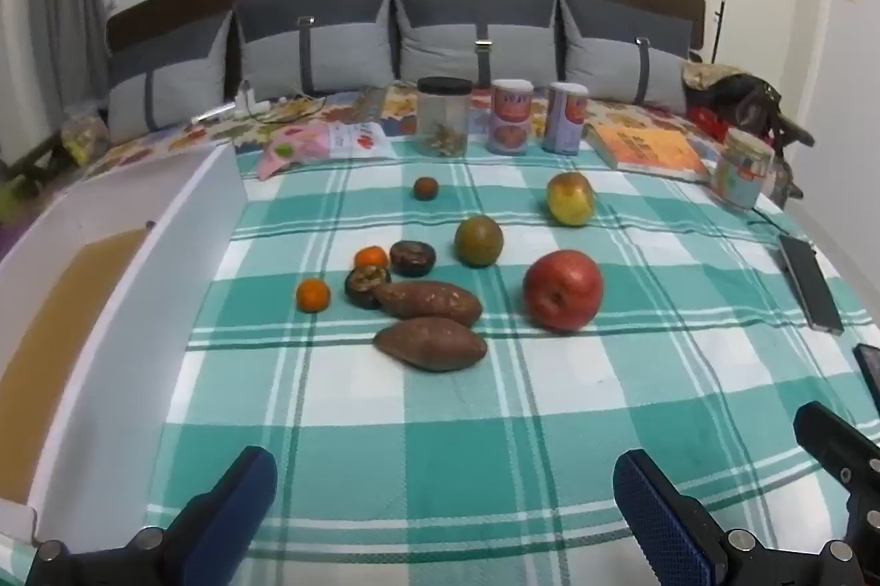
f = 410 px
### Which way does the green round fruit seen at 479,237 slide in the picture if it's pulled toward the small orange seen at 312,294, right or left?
Left.

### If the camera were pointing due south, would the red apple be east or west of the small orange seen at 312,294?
West.

